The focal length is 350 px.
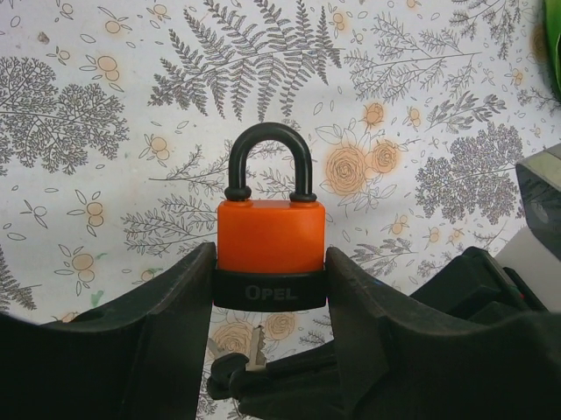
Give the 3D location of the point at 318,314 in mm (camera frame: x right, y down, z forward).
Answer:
(39, 88, 299)

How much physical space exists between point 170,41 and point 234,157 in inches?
6.01

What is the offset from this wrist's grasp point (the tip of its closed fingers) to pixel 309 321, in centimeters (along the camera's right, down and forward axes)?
(3.3, 7.6, 14.7)

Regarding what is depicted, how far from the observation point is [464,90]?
334mm

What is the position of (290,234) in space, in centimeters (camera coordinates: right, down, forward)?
(0.6, 0.8, 12.9)

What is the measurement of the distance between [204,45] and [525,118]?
0.35 metres

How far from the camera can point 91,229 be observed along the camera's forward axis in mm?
229

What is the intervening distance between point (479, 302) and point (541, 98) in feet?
1.17

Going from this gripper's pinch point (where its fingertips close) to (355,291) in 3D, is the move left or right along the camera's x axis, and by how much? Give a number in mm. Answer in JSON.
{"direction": "right", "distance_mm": 24}

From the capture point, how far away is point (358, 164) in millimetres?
299

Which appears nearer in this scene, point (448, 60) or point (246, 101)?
point (246, 101)

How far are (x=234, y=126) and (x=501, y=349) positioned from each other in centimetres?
23.9

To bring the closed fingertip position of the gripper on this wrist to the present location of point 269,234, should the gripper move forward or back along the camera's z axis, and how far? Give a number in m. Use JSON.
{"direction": "back", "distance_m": 0.021}

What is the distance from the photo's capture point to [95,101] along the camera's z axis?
0.732ft

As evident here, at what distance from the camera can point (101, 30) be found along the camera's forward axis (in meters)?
0.22

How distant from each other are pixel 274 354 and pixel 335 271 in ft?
0.63

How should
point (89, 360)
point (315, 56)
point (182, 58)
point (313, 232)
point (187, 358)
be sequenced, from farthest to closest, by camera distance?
point (315, 56) → point (182, 58) → point (313, 232) → point (187, 358) → point (89, 360)

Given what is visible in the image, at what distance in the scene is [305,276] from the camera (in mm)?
130

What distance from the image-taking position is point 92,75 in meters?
0.22

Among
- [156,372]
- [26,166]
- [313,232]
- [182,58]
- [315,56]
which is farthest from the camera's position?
[315,56]

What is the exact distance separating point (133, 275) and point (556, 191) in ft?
0.78

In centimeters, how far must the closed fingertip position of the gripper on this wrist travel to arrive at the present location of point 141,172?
13.4

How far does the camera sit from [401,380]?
63 millimetres

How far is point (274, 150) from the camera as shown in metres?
0.27

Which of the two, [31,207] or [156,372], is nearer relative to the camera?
[156,372]

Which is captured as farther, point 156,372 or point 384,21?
point 384,21

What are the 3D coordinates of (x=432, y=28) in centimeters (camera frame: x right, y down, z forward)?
(14.7, -17.1, 31.3)
